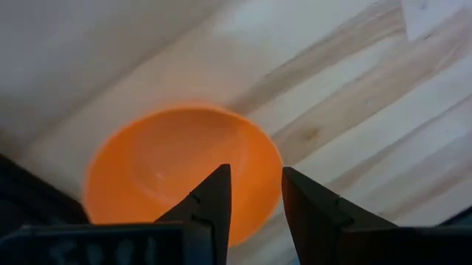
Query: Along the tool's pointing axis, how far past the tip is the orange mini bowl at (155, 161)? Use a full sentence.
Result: For the fingertips to be even with the orange mini bowl at (155, 161), the arm must advance 0.075 m.
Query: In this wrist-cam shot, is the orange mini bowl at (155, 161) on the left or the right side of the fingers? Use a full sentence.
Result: Horizontally, the orange mini bowl at (155, 161) is offset from the gripper to the left.
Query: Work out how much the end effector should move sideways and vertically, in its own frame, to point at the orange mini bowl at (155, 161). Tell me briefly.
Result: It's 0.077 m left and 0.030 m down.
